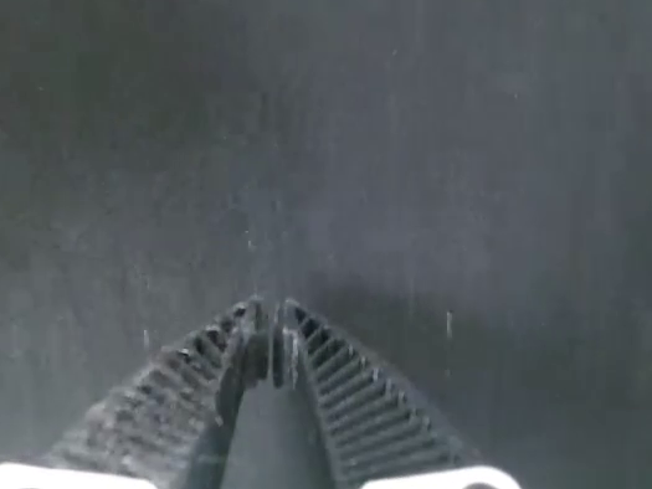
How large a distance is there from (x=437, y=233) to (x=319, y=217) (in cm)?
3.0

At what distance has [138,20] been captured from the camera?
144mm

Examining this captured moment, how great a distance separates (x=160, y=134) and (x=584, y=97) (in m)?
0.11

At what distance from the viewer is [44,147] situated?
0.469 ft

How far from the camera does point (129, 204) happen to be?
143 mm

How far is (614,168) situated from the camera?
0.499 ft

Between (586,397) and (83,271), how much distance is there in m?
0.13

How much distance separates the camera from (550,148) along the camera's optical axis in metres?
0.15

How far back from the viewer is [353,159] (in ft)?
0.47

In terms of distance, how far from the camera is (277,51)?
0.473 feet

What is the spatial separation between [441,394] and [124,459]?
83 millimetres

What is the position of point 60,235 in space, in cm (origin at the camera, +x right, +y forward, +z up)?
(-6.8, 14.3, 0.2)

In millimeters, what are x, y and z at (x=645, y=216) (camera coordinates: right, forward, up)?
(83, 152, 7)

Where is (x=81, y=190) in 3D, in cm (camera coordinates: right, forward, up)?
(-6.3, 14.3, 1.4)

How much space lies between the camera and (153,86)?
0.14m

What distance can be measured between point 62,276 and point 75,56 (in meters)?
0.06

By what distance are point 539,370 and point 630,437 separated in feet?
0.09

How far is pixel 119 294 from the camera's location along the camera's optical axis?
14.2 cm
